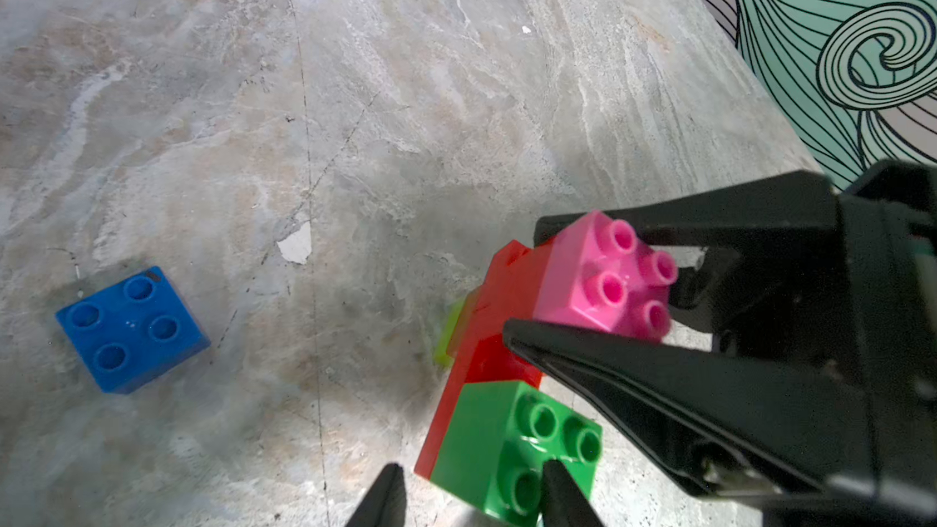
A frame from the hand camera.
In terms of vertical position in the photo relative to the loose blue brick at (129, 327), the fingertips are further down.
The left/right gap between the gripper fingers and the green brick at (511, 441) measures 0.4 inches to the right.
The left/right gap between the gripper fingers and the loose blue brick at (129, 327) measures 4.9 inches to the left.
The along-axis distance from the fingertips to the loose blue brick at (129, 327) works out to 1.9 inches.
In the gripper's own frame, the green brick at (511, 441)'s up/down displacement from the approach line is 0.2 inches up.
